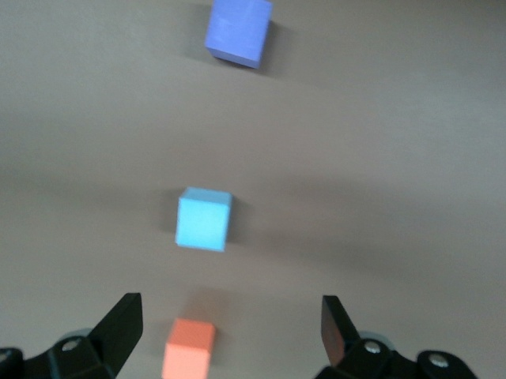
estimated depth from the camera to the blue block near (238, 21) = 328 mm.
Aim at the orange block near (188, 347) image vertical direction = Down.
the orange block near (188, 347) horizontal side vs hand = Left.
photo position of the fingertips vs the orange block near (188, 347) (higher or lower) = Higher.
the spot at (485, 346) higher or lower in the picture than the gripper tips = Lower.
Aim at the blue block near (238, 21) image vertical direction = Up.
